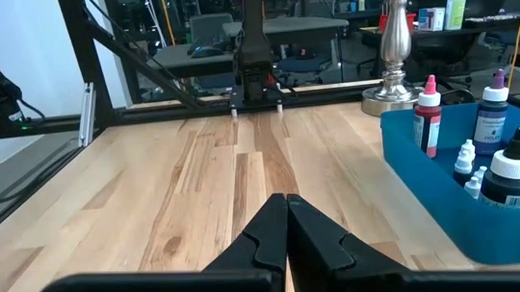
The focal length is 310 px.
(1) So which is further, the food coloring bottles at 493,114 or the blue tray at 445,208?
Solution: The food coloring bottles.
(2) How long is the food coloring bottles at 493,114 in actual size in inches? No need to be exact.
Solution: 5 inches.
